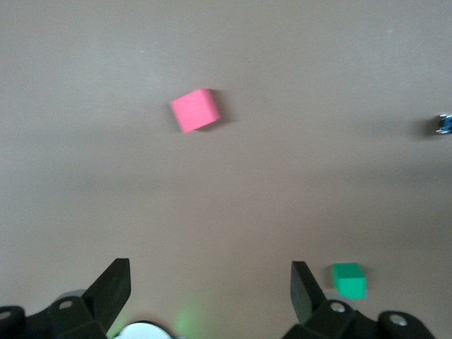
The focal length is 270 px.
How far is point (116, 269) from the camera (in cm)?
13.6
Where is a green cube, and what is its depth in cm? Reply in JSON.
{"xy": [349, 279], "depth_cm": 53.3}
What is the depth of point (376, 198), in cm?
53.0
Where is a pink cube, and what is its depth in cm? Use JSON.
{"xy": [195, 109], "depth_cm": 47.0}
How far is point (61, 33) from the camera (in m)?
0.520
